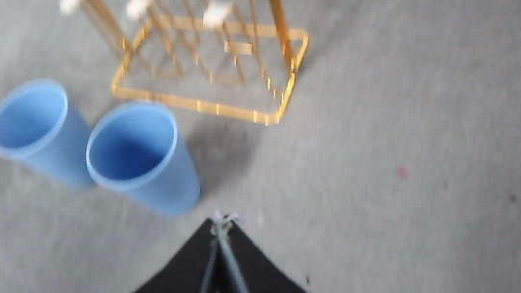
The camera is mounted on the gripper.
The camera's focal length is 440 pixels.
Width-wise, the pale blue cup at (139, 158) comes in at 8 cm.
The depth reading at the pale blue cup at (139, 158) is 45 cm.
